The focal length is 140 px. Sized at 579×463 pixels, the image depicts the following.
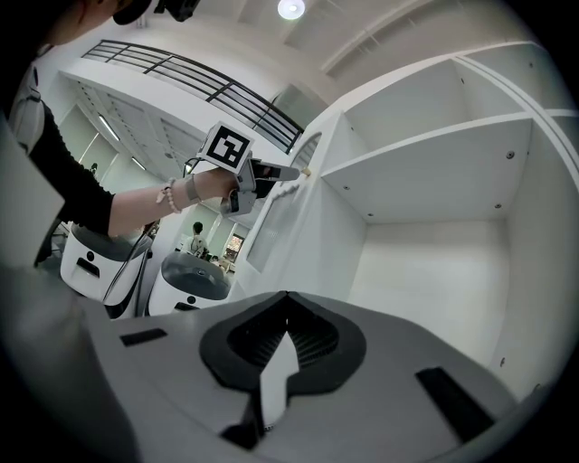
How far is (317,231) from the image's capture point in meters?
0.29

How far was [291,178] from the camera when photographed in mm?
281

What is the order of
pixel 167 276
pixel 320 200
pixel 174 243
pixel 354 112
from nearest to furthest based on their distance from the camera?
pixel 320 200 < pixel 354 112 < pixel 167 276 < pixel 174 243

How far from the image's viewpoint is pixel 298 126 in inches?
84.74

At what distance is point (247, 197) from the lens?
25.1 centimetres

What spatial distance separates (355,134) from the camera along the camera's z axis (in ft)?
1.30

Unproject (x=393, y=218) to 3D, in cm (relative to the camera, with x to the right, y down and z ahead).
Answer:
(28.3, -2.3, 31.8)

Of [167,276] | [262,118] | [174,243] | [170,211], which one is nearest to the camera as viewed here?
[170,211]

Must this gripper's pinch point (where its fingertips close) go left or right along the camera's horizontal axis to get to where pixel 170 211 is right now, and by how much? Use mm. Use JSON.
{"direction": "left", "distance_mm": 209}

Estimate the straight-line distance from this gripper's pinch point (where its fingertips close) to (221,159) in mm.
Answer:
197

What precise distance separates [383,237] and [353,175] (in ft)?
0.71

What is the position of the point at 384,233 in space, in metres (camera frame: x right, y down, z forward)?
(0.279, 0.020, 0.348)

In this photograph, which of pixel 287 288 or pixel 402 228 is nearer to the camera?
pixel 287 288

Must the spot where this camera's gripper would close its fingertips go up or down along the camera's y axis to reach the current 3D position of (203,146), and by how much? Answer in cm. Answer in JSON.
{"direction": "up", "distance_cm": 18.1}

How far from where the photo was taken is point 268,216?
459 mm

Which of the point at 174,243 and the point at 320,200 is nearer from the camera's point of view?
the point at 320,200

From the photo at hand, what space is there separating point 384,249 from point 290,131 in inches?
99.82

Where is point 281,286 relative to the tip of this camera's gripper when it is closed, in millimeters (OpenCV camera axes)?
(-6, 58, 137)

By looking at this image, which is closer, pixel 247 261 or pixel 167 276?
pixel 247 261

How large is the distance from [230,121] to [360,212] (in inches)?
79.09

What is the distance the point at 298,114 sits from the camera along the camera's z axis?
279.8cm

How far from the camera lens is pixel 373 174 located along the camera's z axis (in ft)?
0.75

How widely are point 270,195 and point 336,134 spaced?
329mm

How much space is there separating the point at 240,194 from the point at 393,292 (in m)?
0.41

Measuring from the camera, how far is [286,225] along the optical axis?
0.984 feet

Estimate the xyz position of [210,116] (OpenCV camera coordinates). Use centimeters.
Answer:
(-101.8, -144.3, 134.3)

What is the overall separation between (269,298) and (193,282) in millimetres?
866
